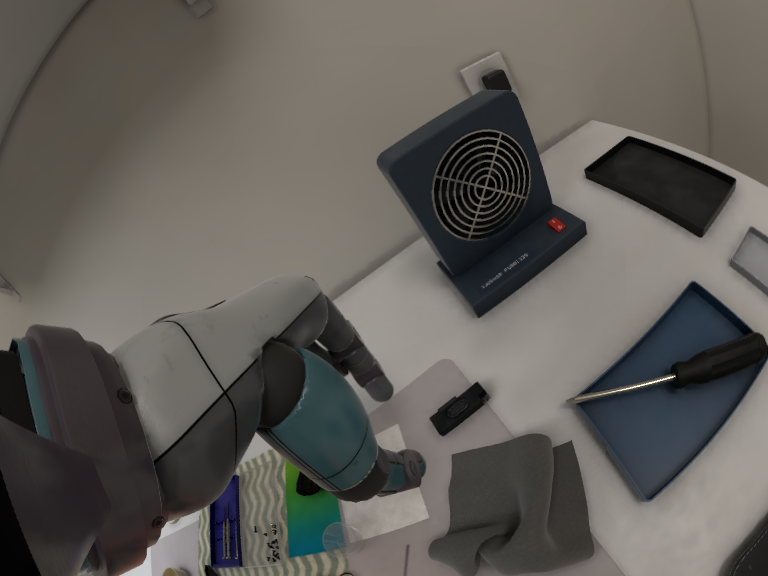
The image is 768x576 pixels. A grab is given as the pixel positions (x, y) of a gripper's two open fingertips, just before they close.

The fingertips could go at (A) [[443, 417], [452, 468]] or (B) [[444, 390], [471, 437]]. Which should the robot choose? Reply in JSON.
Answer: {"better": "B", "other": "finger_hits_object"}

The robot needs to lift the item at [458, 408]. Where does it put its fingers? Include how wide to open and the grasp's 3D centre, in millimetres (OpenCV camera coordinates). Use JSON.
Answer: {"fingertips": [[449, 393], [473, 426]], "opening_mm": 45, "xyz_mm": [72, 114, 268]}

